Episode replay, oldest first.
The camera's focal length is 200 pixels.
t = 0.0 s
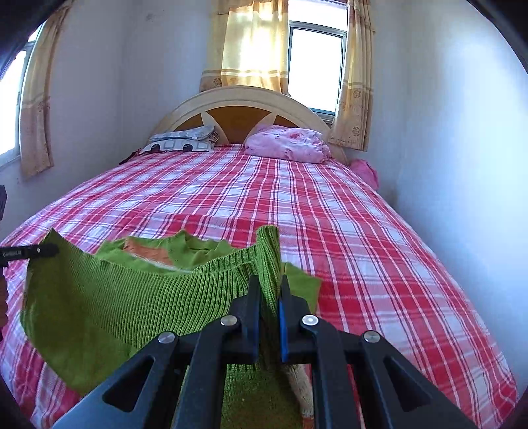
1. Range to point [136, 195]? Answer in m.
0.611
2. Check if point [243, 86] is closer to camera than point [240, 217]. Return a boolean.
False
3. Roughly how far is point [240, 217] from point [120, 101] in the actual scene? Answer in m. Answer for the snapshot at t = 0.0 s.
2.114
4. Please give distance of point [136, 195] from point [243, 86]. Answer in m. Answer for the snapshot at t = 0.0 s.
1.303
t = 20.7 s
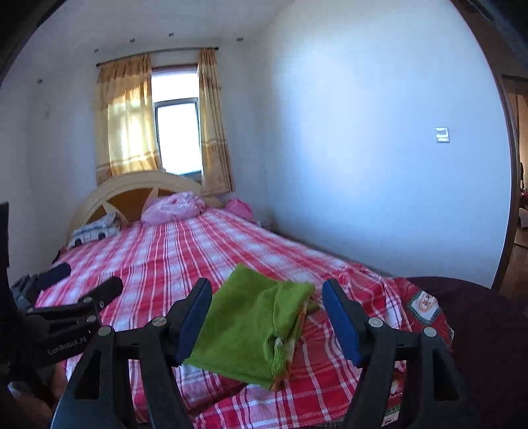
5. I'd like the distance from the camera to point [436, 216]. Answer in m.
0.855
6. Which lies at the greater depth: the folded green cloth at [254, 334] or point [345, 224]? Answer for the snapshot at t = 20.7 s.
point [345, 224]
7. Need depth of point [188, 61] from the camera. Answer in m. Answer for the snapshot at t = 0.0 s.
1.272
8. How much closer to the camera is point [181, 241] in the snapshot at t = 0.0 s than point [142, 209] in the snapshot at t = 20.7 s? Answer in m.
1.415
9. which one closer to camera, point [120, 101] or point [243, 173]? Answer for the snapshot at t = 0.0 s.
point [243, 173]
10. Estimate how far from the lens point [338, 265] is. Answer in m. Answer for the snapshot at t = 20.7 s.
0.583
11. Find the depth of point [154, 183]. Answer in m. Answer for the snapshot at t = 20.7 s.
1.813
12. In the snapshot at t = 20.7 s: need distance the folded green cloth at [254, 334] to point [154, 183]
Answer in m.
1.972
